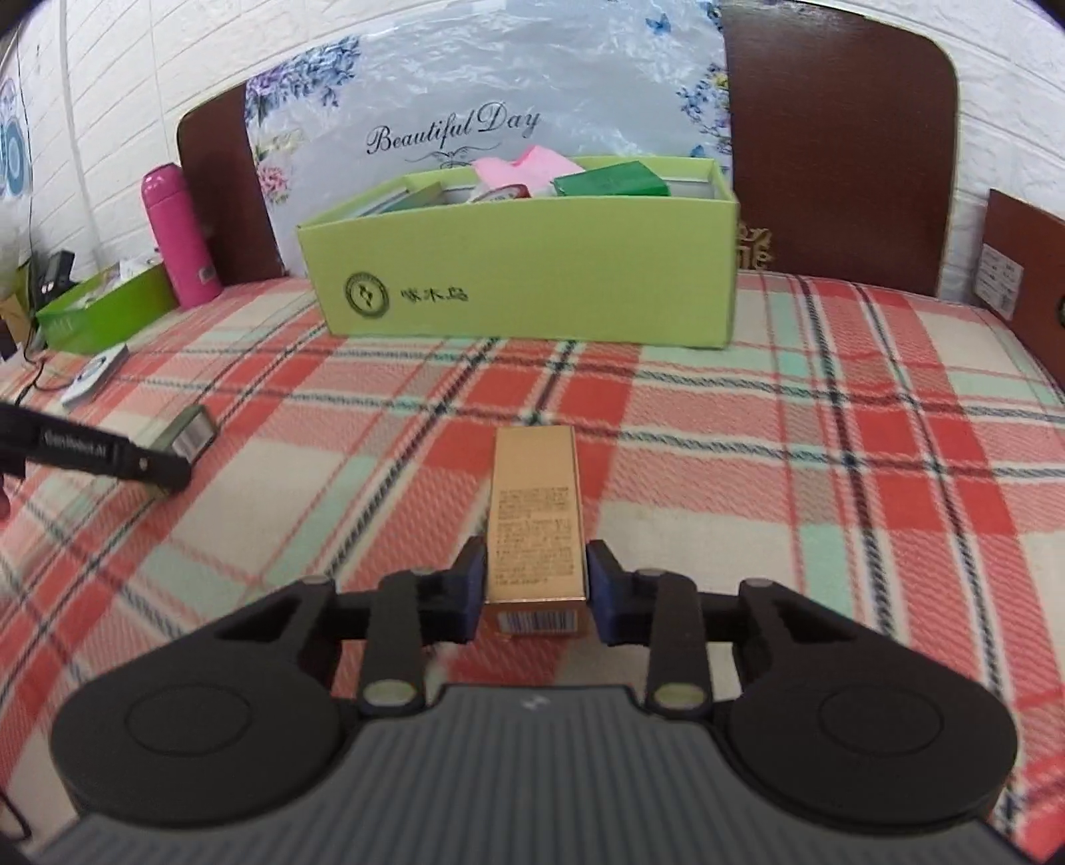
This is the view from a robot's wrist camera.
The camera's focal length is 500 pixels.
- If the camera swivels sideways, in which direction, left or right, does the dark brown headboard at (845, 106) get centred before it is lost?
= right
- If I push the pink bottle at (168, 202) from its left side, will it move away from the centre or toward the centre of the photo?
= toward the centre
